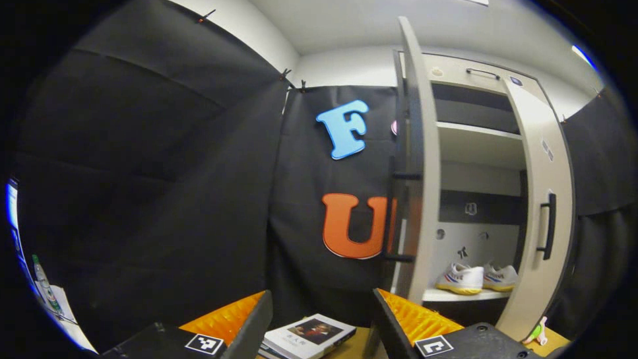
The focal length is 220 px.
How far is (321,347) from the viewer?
395mm

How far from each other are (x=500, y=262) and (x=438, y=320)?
69.3 centimetres

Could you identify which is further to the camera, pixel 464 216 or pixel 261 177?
pixel 261 177

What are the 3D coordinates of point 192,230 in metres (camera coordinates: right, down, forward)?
(-0.421, 0.178, 0.586)

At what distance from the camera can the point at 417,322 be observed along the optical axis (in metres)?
0.08

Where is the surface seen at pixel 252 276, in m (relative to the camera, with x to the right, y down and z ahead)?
(-0.297, 0.466, 0.792)

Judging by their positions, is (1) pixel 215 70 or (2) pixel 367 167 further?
(2) pixel 367 167

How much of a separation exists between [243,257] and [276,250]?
189mm

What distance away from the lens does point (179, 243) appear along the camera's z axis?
1.756 ft

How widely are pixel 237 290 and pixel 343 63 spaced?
1.97 metres

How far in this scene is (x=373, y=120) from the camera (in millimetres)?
982

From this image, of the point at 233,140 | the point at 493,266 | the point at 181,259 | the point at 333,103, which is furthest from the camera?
the point at 333,103

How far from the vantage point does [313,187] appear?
94.4cm

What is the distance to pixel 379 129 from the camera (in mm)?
964

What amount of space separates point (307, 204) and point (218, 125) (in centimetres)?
53.2

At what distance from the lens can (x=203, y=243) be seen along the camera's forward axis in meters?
0.62

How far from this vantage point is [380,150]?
92.6 centimetres

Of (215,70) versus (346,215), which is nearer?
(215,70)

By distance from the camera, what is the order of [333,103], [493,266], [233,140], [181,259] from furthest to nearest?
[333,103] > [233,140] > [181,259] > [493,266]

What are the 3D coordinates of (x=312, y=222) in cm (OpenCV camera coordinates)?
(-3.0, 21.0, 90.1)

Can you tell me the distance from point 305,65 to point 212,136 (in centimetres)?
148.3

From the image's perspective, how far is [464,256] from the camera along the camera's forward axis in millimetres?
510

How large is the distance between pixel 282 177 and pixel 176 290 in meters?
0.71
